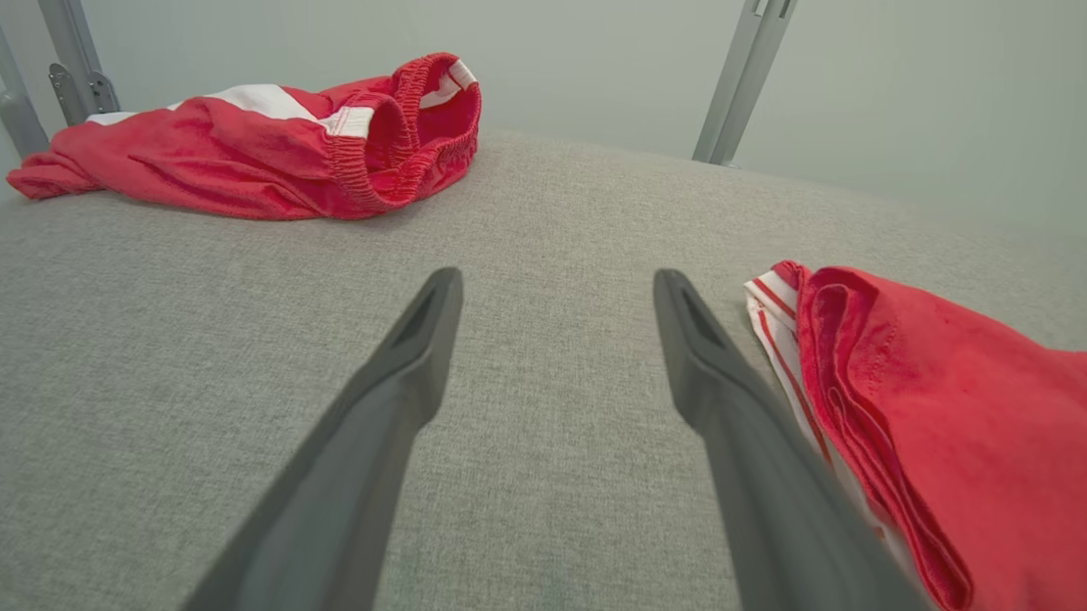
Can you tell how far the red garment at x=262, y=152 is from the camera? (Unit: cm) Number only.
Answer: 26.8
